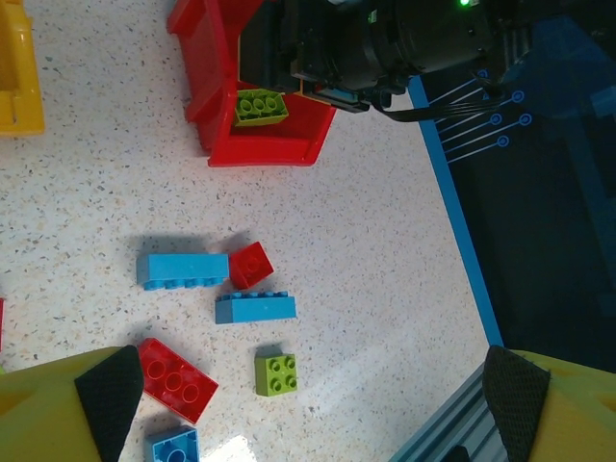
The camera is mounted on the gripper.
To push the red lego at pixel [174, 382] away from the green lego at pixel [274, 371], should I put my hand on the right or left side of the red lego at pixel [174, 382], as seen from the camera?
right
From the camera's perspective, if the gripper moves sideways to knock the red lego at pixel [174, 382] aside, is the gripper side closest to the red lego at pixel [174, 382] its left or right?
left
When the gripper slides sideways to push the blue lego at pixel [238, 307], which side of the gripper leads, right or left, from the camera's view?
left
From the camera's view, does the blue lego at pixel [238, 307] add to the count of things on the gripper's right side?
no
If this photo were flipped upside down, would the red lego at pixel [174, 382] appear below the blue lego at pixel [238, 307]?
no
